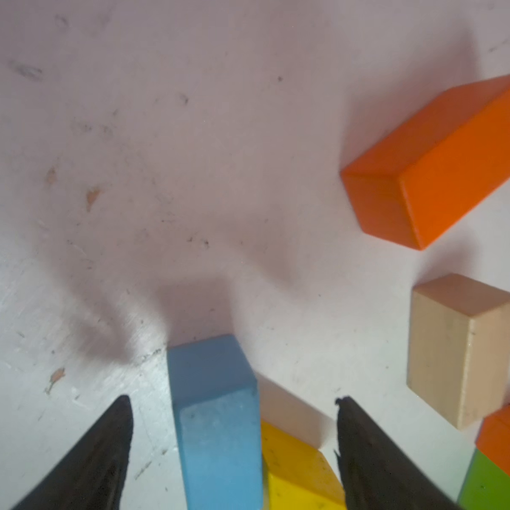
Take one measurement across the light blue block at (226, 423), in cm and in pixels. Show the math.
Real span ≈ 2.8 cm
Edges: (176, 430), (259, 420)
Apparent span = sqrt((259 - 176)^2 + (430 - 420)^2) = 84 px
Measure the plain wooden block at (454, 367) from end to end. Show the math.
Real span ≈ 6.5 cm
Edges: (445, 418), (470, 278)
Apparent span = sqrt((470 - 445)^2 + (418 - 278)^2) = 142 px
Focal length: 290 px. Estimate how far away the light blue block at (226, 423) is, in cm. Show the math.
Depth = focal length * real span / apparent span = 290 * 2.8 / 84 = 9.7 cm
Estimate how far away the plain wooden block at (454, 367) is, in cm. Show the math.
Depth = focal length * real span / apparent span = 290 * 6.5 / 142 = 13.3 cm
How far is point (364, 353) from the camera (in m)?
0.145
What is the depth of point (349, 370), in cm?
14.5
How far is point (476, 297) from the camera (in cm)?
12.9
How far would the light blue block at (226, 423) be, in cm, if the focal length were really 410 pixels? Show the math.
Depth = focal length * real span / apparent span = 410 * 2.8 / 84 = 13.7 cm
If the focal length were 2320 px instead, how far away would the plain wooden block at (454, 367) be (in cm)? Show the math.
Depth = focal length * real span / apparent span = 2320 * 6.5 / 142 = 106.2 cm
